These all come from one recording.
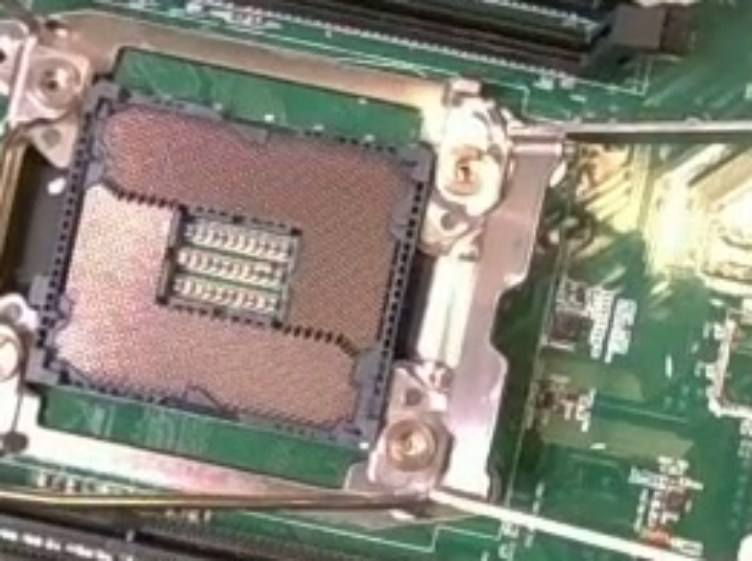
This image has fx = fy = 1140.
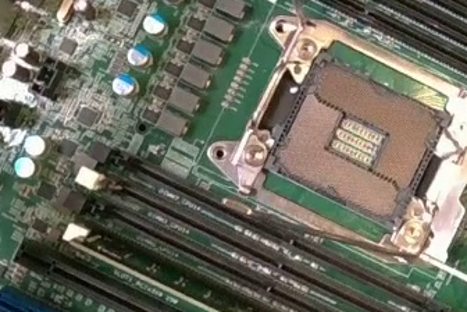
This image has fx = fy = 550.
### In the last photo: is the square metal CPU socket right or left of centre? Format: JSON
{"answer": "right"}

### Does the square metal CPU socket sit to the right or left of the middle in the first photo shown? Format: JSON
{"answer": "left"}

